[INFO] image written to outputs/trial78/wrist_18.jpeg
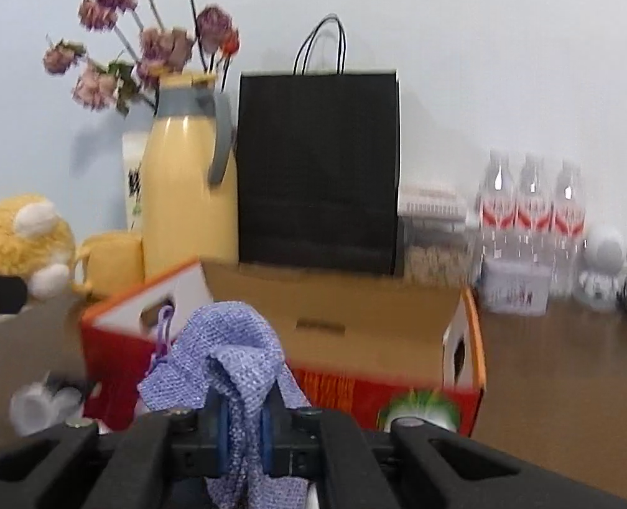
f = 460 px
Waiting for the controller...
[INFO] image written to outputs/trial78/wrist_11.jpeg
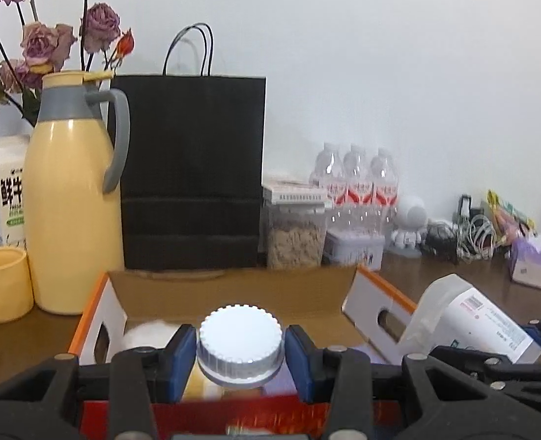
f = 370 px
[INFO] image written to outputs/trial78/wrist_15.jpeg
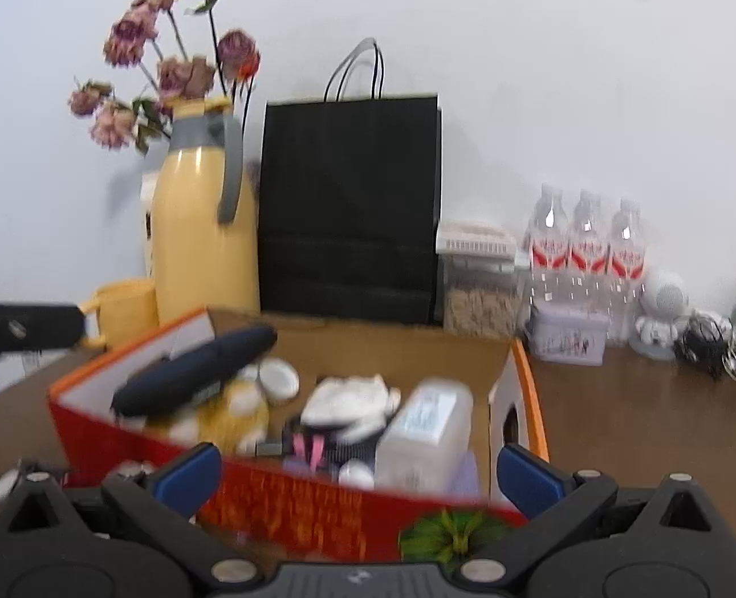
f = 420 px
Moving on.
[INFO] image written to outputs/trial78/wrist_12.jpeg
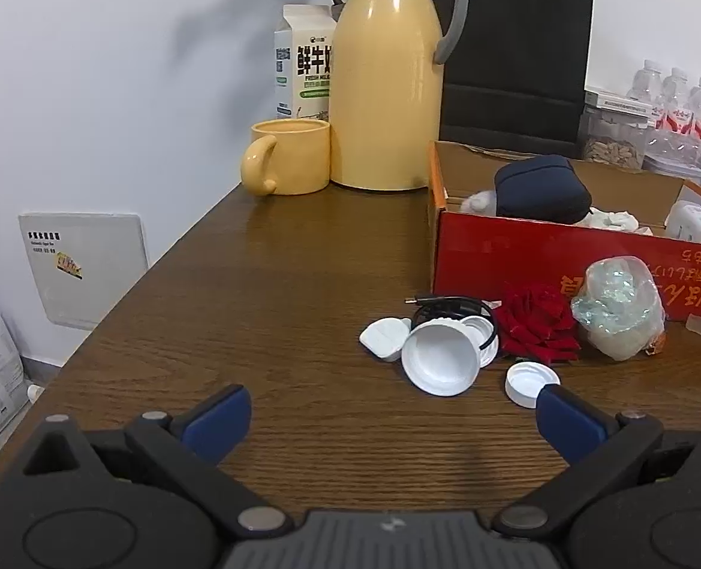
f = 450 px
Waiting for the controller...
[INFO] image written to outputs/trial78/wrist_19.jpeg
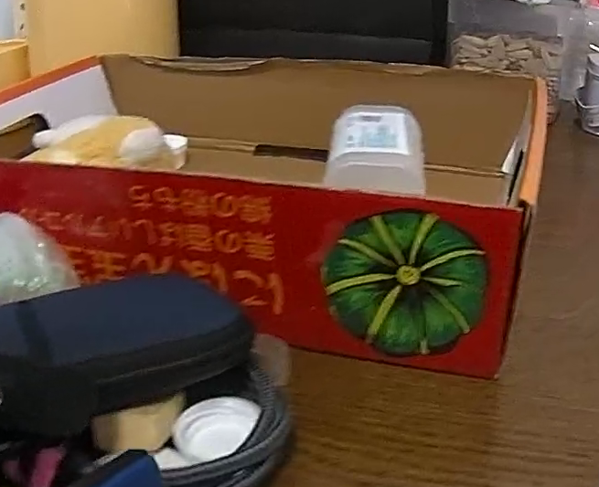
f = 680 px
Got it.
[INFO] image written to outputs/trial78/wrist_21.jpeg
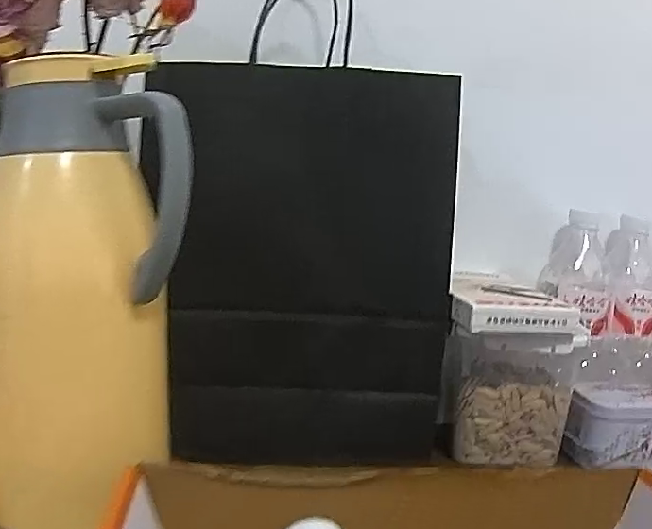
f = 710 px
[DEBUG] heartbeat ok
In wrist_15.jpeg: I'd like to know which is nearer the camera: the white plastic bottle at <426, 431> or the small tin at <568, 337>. the white plastic bottle
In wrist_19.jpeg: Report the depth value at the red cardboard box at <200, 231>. 257 millimeters
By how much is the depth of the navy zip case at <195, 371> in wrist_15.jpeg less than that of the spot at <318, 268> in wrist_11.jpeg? 211 millimeters
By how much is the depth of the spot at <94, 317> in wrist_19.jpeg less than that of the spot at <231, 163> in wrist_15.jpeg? 221 millimeters
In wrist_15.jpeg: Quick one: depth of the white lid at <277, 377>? 391 millimeters
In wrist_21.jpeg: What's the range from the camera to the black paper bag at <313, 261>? 565 millimeters
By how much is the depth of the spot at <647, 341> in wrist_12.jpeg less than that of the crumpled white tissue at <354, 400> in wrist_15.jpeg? 104 millimeters
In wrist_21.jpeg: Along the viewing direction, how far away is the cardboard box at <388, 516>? 407 millimeters
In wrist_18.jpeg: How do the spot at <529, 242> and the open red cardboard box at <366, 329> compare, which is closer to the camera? the open red cardboard box at <366, 329>
